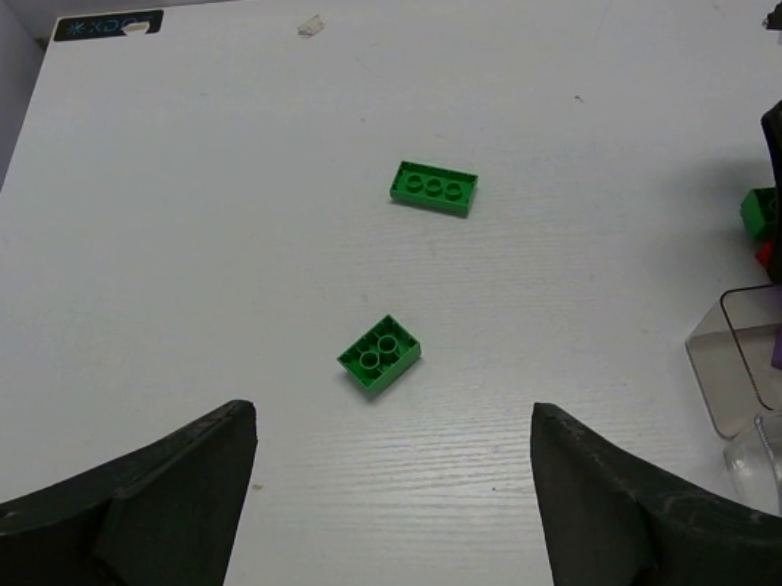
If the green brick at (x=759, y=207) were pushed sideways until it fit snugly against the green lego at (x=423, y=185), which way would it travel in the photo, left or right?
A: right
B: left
B: left

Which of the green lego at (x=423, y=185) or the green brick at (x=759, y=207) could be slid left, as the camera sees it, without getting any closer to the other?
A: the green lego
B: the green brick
A: the green lego

